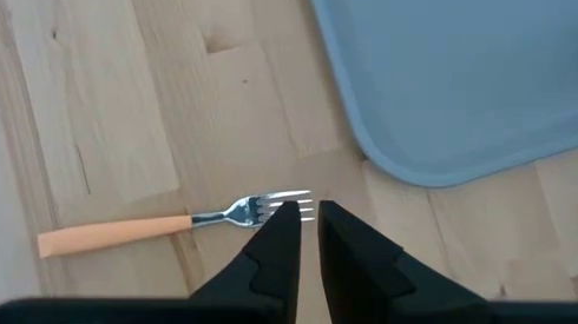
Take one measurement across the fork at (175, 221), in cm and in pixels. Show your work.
Actual size ≈ 20.4 cm
Endpoints: (37, 241), (312, 203)
Size in the image = √((312 - 37)² + (241 - 203)²) = 278 px
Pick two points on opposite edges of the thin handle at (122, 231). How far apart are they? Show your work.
Actual size ≈ 11.0 cm
Endpoints: (39, 245), (192, 220)
Size in the image = √((192 - 39)² + (245 - 220)²) = 155 px
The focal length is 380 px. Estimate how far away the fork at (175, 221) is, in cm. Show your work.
Depth = focal length × actual size / size in the image = 380 × 20.4 / 278 = 27.9 cm
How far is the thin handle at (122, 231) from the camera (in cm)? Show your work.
Depth = focal length × actual size / size in the image = 380 × 11.0 / 155 = 27.0 cm
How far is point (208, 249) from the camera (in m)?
0.29
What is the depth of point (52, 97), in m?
0.29
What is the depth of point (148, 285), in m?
0.29
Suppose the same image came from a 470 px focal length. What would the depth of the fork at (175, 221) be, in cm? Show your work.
Depth = focal length × actual size / size in the image = 470 × 20.4 / 278 = 34.5 cm
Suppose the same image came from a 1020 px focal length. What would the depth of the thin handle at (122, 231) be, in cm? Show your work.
Depth = focal length × actual size / size in the image = 1020 × 11.0 / 155 = 72.4 cm
